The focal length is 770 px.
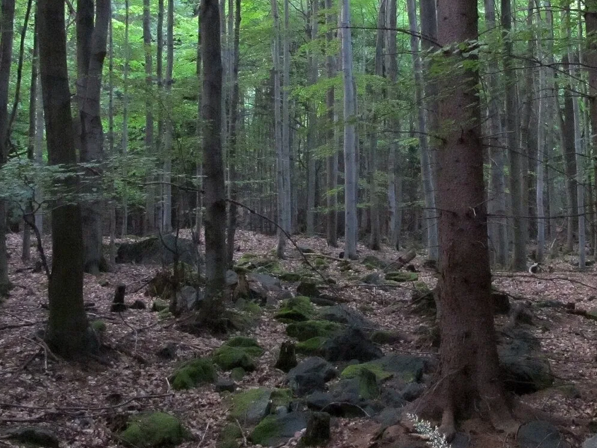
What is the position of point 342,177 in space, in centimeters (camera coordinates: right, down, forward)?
(156, -163, 2672)

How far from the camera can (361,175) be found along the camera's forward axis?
83.2ft

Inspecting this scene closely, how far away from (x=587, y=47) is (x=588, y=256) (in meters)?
14.6

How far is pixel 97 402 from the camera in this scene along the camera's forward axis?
740cm

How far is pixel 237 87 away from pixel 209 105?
40.4 feet

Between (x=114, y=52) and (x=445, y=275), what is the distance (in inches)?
833

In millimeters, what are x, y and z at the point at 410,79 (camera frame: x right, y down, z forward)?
(929, -1200, 6243)

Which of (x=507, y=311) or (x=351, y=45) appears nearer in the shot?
(x=507, y=311)

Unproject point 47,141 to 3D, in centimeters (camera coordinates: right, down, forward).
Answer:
(-251, -85, 795)

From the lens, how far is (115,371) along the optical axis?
8.28 m

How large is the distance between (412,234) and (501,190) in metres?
17.5

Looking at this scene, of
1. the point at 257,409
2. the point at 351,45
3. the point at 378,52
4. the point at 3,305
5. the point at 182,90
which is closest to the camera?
the point at 257,409

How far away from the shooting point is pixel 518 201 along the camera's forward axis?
54.9ft

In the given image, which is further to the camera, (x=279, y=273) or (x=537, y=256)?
(x=537, y=256)

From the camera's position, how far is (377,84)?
15550 mm

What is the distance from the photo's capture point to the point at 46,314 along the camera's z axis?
10.2 m

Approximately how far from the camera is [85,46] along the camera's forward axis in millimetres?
12028

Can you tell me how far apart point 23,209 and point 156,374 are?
2.20 meters

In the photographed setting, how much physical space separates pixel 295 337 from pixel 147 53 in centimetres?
1080

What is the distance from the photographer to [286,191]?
2098cm

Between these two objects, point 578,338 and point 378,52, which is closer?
point 578,338

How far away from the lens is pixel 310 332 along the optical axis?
1025 cm

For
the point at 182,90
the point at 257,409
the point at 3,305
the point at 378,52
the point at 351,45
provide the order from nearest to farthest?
the point at 257,409 < the point at 3,305 < the point at 182,90 < the point at 351,45 < the point at 378,52
